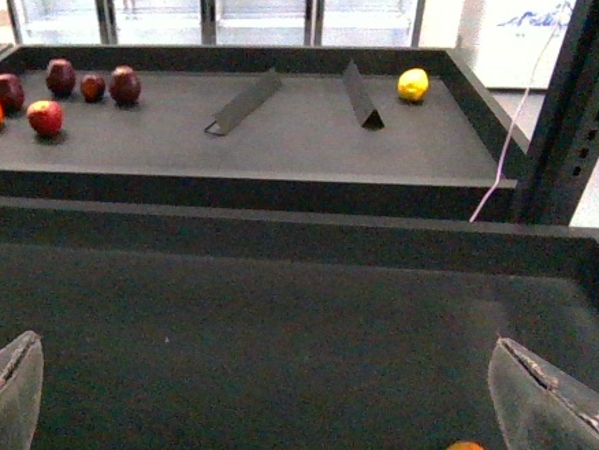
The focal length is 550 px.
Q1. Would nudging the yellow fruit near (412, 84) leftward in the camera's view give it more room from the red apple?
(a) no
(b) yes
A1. (a)

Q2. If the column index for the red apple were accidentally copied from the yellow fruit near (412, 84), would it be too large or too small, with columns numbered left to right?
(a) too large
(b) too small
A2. (a)

